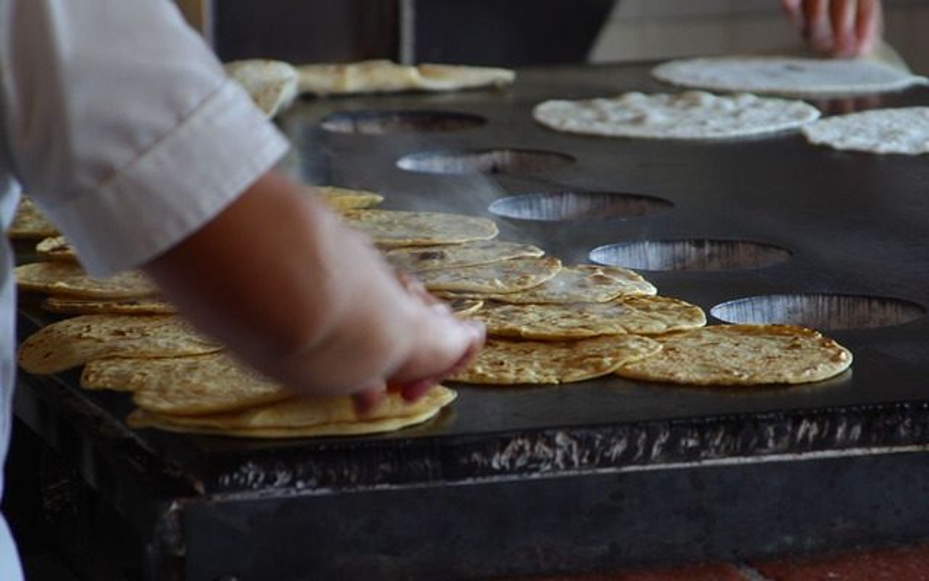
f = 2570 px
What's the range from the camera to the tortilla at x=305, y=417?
114.2 cm

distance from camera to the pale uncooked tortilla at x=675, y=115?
201.1 cm

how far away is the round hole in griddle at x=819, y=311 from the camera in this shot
141.6 cm

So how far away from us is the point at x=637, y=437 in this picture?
116.0 cm

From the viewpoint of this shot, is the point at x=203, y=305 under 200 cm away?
yes

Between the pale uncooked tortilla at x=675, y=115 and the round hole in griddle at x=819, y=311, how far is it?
61.4 cm

